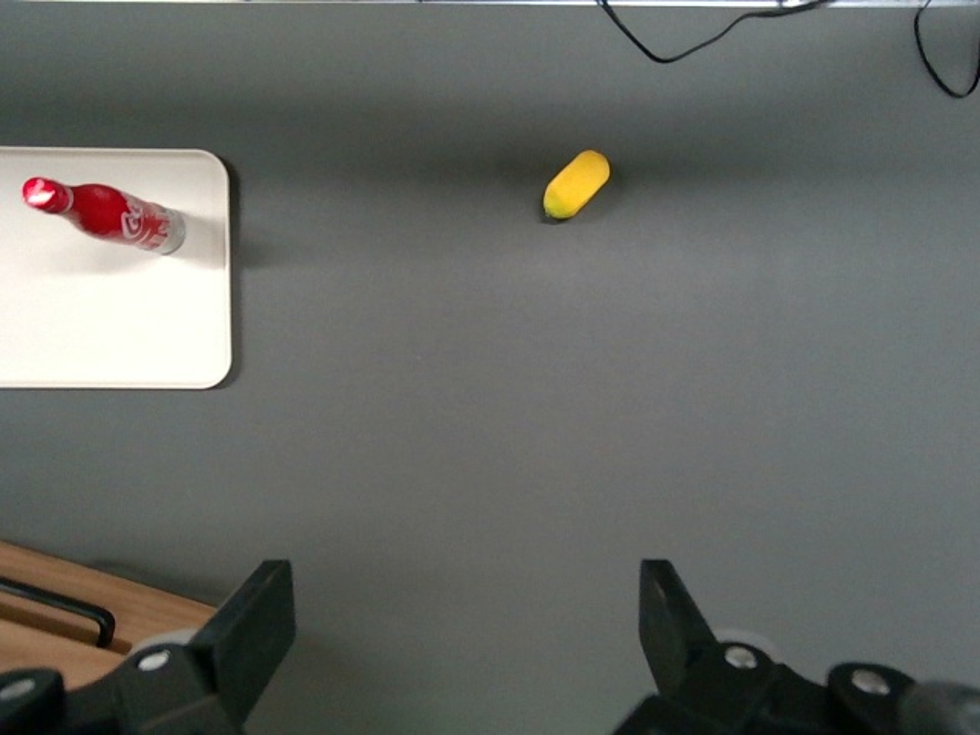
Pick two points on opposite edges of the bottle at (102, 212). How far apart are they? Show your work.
Real size ≈ 4.5 cm
Edges: (95, 234), (112, 189)
Size in the image = √((112 - 95)² + (234 - 189)²) = 48 px
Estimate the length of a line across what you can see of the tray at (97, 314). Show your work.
Real size ≈ 27.0 cm
Edges: (115, 149), (115, 388)
Size in the image = 388 - 149 = 239 px
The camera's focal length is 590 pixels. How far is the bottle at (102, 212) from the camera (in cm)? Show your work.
Depth = focal length × real size / size in the image = 590 × 4.5 / 48 = 55.3 cm
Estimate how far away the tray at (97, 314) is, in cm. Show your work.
Depth = focal length × real size / size in the image = 590 × 27.0 / 239 = 66.7 cm
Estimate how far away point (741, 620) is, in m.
0.71
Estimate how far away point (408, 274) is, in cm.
67.5
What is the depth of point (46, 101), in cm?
65.3
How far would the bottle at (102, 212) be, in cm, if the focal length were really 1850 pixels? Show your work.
Depth = focal length × real size / size in the image = 1850 × 4.5 / 48 = 173.4 cm
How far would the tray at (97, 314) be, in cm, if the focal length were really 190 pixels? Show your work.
Depth = focal length × real size / size in the image = 190 × 27.0 / 239 = 21.5 cm
